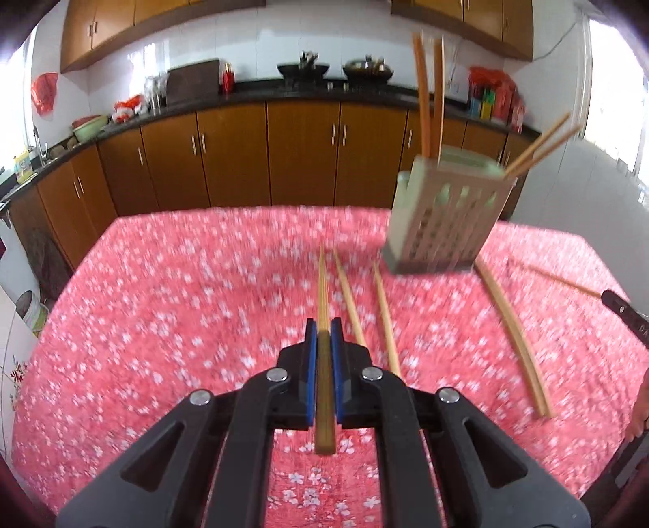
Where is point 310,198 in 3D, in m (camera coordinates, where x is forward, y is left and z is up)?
(1.427, 0.079, 0.391)

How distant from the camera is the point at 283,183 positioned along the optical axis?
52.79 inches

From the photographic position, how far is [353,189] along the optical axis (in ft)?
4.636

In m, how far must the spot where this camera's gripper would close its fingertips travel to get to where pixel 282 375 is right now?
0.056

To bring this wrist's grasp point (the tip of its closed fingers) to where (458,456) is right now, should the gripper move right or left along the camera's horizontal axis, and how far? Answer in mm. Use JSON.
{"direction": "right", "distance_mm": 34}

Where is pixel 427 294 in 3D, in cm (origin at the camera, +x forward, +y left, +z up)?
(26.6, -11.8, -3.3)

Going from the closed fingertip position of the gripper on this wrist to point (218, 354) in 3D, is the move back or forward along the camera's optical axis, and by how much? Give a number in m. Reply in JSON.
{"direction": "forward", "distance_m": 0.068}

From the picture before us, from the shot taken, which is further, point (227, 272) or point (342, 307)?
point (227, 272)

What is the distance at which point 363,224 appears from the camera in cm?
36.3

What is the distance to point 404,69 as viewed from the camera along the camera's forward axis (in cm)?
133.2

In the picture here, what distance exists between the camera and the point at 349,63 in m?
1.111

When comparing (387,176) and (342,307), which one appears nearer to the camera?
(342,307)

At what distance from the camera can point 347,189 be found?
1.408 m

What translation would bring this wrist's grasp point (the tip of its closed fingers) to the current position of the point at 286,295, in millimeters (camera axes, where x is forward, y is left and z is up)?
(125, 38, 3)

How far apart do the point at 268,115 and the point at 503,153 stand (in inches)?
59.93

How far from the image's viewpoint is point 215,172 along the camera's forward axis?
1231 mm

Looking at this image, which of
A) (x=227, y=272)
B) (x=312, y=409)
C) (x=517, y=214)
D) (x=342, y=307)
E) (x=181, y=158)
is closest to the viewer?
(x=312, y=409)

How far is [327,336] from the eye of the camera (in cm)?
12.2

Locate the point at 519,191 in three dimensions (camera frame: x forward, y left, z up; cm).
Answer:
(146.9, -155.9, 58.3)

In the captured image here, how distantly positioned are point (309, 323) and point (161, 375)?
0.550 ft

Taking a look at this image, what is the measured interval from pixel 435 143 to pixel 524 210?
2.015m

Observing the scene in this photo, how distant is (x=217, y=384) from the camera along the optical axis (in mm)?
178

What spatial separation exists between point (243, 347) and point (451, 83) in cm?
218.9

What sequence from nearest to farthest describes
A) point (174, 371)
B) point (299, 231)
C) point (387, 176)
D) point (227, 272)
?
point (174, 371)
point (227, 272)
point (299, 231)
point (387, 176)

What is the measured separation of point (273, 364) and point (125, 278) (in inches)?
9.29

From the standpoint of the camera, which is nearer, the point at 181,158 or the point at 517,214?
the point at 181,158

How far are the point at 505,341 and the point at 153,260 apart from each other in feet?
1.469
